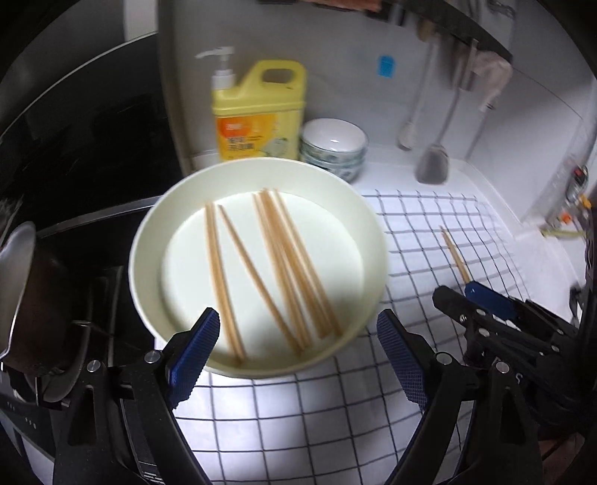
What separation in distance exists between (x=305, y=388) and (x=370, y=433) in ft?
0.31

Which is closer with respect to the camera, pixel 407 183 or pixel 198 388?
pixel 198 388

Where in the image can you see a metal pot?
(22,291)

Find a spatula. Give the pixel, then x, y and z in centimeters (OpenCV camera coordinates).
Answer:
(433, 160), at (29.6, -19.5, 41.5)

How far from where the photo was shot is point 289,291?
25.7 cm

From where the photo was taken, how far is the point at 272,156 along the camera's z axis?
35.3 cm

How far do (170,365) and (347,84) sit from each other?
0.47 metres

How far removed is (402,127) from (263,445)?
612 millimetres

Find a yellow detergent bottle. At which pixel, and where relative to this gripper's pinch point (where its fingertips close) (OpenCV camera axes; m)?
(258,112), offset (-0.058, -0.231, 0.152)

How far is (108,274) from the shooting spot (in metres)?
0.27

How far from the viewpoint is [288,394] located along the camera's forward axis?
0.683 feet

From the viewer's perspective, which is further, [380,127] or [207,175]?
[380,127]

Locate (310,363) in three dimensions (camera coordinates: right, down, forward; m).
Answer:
(0.009, 0.090, 0.166)

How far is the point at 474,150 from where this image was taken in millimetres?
494

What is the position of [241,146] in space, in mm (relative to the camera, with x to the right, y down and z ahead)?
(-88, -159, 323)

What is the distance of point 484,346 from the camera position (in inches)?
2.99

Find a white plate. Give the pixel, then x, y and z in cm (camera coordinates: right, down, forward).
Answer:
(368, 224), at (8.7, -3.1, 27.7)

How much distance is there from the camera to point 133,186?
32.3 cm

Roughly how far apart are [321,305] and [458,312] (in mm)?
154

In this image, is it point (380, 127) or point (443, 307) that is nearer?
point (443, 307)

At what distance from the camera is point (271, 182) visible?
1.130 feet
